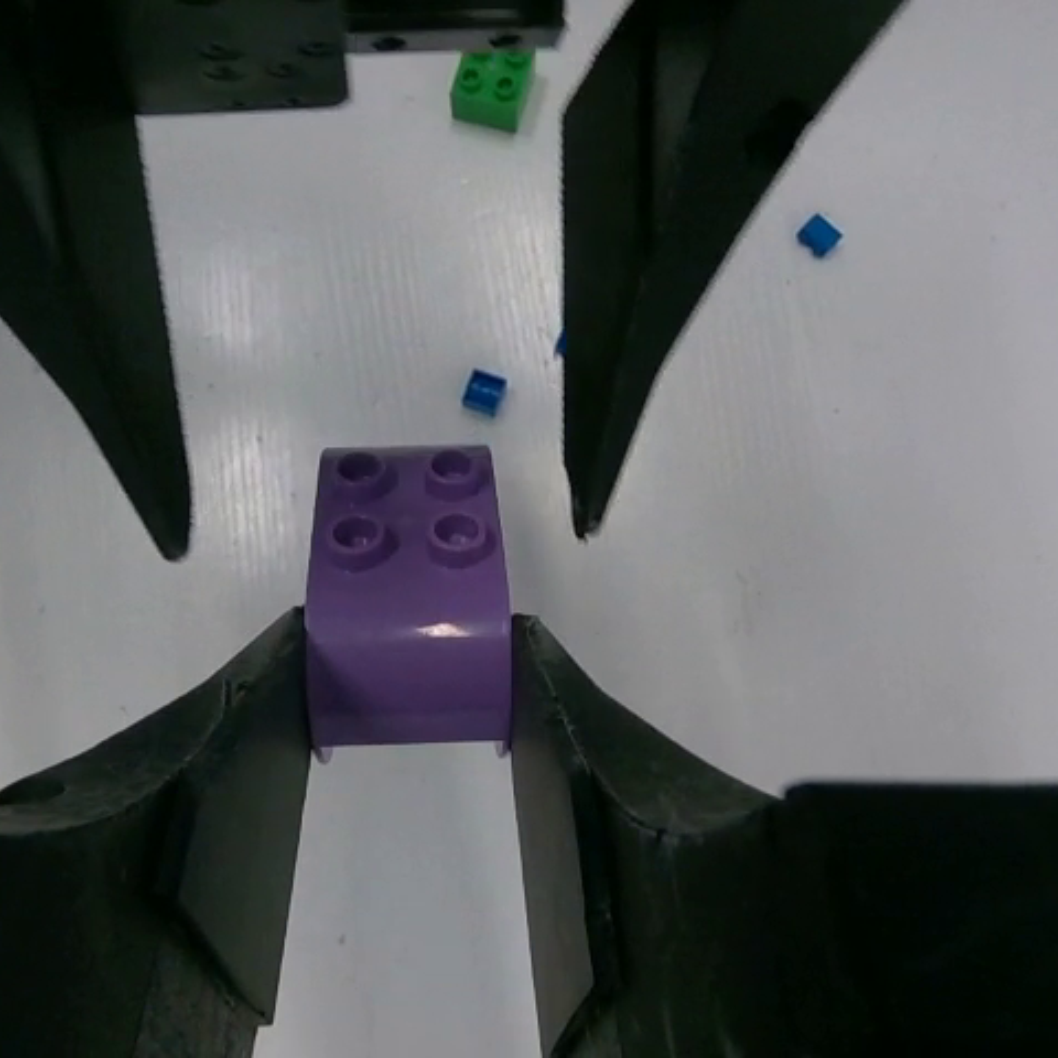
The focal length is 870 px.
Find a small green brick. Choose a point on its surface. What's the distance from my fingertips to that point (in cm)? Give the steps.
Where the fingertips would meet: at (411, 632), depth ≈ 14.9 cm
Small green brick: at (492, 87), depth ≈ 38.1 cm
Ahead = object depth - fingertip depth = 38.1 - 14.9 = 23.2 cm
Right of the fingertips ≈ 2.7 cm
Down from the fingertips ≈ -21.2 cm
Distance = √(ahead² + right² + down²) = √(23.2² + 2.7² + (-21.2)²) = 31.5 cm
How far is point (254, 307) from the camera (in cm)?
39.8
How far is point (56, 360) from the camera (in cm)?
11.7
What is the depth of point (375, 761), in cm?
37.2
